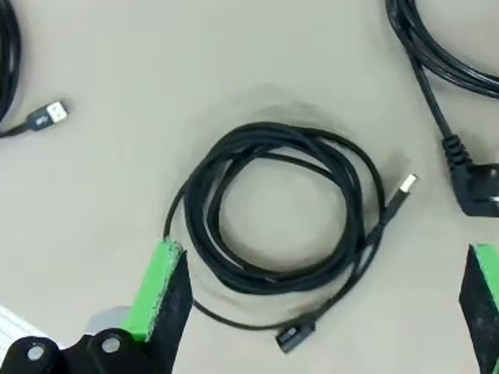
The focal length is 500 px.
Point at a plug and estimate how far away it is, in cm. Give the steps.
Location: (482, 193)
Endpoints: (459, 203), (485, 163)
Apparent size = √((485 - 459)² + (203 - 163)²) = 48 px
Real size ≈ 3.2 cm
Depth = focal length × real size / apparent size = 500 × 3.2 / 48 = 33.3 cm
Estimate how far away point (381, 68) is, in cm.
31.8
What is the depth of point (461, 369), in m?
0.370
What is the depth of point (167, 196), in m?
0.338
